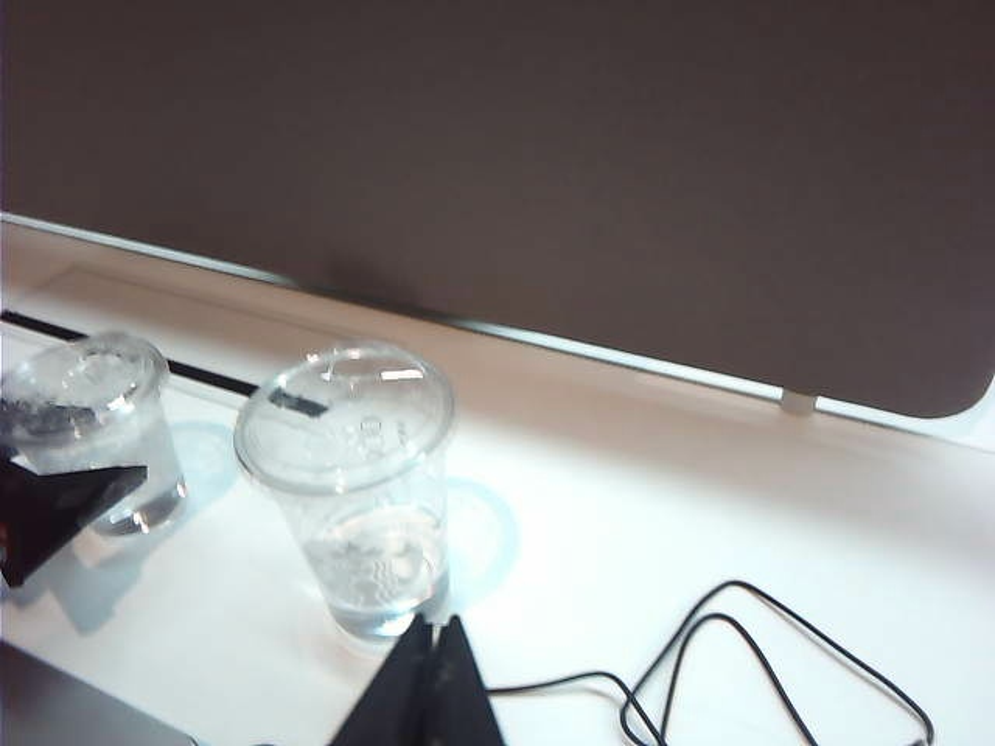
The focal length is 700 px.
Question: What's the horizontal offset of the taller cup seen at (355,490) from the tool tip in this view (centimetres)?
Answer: 5.5 centimetres left

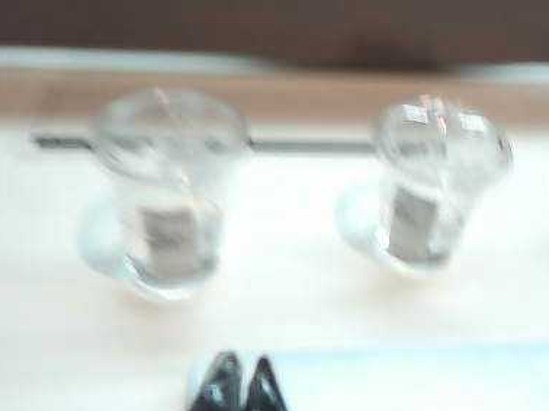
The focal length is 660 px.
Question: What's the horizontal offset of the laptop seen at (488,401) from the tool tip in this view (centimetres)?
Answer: 11.4 centimetres right

